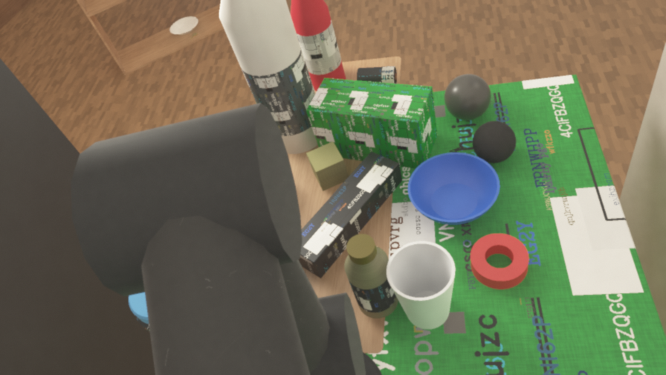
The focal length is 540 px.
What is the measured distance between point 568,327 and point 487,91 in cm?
34.0

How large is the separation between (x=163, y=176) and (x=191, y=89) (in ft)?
7.041

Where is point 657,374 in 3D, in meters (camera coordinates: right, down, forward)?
(0.318, 0.183, 0.526)

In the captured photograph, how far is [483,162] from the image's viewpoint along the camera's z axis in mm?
697

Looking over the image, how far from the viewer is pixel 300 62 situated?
738 millimetres

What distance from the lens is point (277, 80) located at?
72.6 centimetres

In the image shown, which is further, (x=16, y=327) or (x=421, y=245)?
(x=16, y=327)

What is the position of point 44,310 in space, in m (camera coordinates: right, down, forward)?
(-0.498, 0.213, 0.927)

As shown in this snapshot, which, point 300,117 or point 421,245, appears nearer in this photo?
point 421,245

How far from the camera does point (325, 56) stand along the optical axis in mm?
857

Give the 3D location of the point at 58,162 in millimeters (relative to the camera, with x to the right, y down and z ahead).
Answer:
(-507, -46, 990)

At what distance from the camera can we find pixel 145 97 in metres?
2.335

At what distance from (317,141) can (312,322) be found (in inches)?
17.38

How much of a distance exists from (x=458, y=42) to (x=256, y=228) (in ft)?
6.602

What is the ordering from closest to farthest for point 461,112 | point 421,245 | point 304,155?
point 421,245 < point 461,112 < point 304,155

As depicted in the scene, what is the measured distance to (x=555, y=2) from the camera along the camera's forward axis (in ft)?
6.982

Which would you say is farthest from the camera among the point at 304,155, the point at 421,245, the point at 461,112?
the point at 304,155

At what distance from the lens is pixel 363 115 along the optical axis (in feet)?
2.348

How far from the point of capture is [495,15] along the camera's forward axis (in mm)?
2158

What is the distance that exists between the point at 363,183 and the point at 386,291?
172 mm

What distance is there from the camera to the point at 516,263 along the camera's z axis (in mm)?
613

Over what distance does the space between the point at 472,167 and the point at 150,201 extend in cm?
53.5
